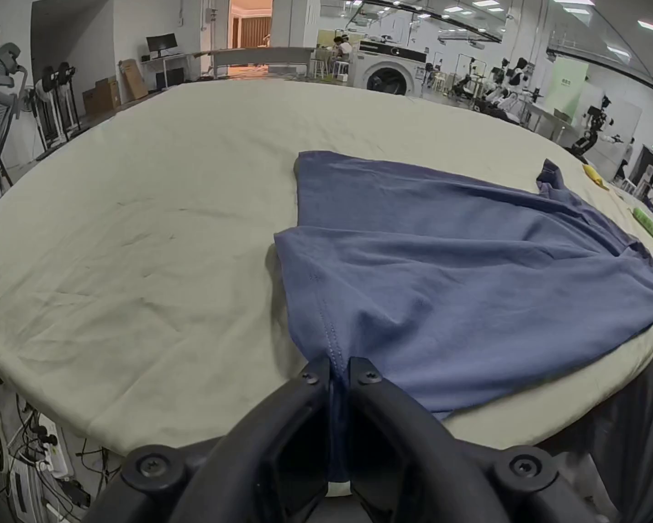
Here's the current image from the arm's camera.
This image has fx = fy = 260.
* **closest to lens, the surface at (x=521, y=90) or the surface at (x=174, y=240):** the surface at (x=174, y=240)
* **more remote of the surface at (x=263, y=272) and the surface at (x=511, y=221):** the surface at (x=511, y=221)
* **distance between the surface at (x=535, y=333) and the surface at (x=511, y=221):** 6.6 inches
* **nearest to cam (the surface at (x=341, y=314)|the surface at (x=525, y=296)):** the surface at (x=341, y=314)
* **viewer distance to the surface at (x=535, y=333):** 6.0 inches
